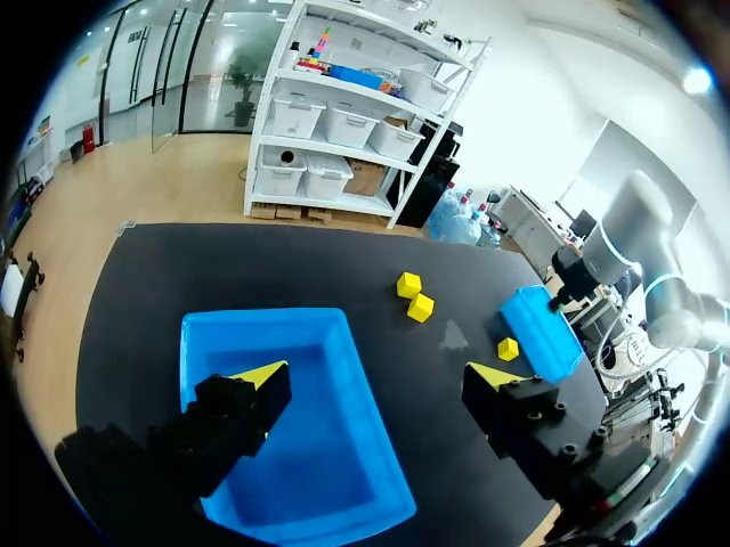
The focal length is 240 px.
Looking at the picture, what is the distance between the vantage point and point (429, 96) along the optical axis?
1.14 m

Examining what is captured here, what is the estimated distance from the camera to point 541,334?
39.9cm

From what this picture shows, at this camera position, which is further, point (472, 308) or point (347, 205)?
point (347, 205)

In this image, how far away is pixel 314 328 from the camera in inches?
10.04

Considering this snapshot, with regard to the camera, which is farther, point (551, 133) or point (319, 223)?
point (551, 133)

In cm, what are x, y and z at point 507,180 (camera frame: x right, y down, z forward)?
(160.4, -120.1, 245.9)

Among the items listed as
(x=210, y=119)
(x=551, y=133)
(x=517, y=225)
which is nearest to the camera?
(x=210, y=119)

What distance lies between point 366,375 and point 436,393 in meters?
0.11

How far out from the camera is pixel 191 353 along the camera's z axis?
17.0 centimetres

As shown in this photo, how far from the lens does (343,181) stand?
1481 millimetres

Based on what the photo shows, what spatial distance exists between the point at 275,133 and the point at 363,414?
1422 mm

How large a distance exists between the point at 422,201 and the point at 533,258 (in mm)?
1973

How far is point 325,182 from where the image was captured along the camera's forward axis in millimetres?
1448

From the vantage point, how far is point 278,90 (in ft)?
3.84

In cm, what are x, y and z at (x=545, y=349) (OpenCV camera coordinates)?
(34.8, 14.5, 38.8)

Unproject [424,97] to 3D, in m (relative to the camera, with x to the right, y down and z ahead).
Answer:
(0.301, -1.118, 1.153)

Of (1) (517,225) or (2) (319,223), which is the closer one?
(2) (319,223)

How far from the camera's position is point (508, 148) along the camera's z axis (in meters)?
2.12

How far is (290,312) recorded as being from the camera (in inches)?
9.02

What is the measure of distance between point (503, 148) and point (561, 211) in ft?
4.53

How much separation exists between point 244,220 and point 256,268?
1.30 meters

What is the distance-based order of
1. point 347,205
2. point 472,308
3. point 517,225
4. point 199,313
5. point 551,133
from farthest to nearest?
point 517,225 → point 551,133 → point 347,205 → point 472,308 → point 199,313

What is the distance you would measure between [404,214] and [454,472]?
1896 mm
